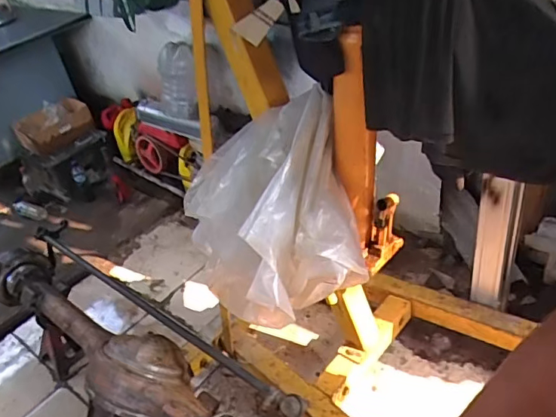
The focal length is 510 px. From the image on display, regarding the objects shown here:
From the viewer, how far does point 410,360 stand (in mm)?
1610

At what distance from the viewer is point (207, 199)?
0.993m

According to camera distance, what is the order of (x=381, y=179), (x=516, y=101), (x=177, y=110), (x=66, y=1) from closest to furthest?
(x=516, y=101), (x=381, y=179), (x=177, y=110), (x=66, y=1)

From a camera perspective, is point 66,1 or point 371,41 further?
point 66,1

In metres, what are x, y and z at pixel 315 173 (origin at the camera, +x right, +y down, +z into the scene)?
(0.075, -0.069, 1.011)

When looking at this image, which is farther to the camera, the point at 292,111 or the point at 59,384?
the point at 59,384

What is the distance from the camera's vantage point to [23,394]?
1704mm

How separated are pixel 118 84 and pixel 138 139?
1.574 feet

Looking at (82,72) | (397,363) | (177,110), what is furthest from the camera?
(82,72)

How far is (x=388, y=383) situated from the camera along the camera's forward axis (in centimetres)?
155.5

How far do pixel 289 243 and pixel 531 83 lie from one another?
0.503 m

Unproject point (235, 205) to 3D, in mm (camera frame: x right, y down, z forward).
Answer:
(-84, -6, 1016)

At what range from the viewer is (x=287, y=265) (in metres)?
1.090

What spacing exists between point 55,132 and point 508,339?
2.029 meters

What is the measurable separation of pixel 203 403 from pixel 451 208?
1.119 metres

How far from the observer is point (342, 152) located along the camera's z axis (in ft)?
3.454

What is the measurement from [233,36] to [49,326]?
46.36 inches

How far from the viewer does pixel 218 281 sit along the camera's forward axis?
1133 mm

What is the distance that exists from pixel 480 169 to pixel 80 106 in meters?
2.135

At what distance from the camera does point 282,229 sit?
3.235 ft

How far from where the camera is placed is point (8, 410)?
165.2 cm

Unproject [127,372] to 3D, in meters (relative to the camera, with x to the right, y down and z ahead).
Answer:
(-0.356, 0.390, 1.208)

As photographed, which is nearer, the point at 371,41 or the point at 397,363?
the point at 371,41
